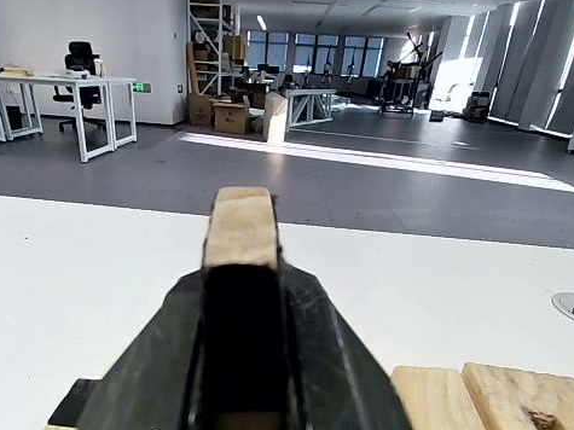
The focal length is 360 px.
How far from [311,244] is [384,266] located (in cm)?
8.8

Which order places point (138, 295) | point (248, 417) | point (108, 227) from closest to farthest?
point (248, 417)
point (138, 295)
point (108, 227)

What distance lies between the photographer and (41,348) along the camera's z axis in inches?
9.61

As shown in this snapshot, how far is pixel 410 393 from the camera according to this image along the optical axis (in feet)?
0.579

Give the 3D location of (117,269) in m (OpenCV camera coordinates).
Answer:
(-0.166, 0.054, 0.343)

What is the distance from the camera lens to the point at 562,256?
0.469m

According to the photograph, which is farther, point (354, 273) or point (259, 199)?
point (354, 273)

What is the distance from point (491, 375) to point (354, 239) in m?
0.281

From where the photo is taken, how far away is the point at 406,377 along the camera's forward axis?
0.607 ft

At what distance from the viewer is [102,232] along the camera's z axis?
16.20 inches

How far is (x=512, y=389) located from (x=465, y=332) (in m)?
0.142

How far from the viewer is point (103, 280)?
0.325 m

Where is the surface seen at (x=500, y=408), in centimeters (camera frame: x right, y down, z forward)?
(9.8, 8.9, 16.8)

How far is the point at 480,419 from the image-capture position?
0.167m

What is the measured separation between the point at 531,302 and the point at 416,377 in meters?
0.247

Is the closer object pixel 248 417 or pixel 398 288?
pixel 248 417

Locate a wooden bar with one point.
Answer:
[239,224]

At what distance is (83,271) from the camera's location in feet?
1.110
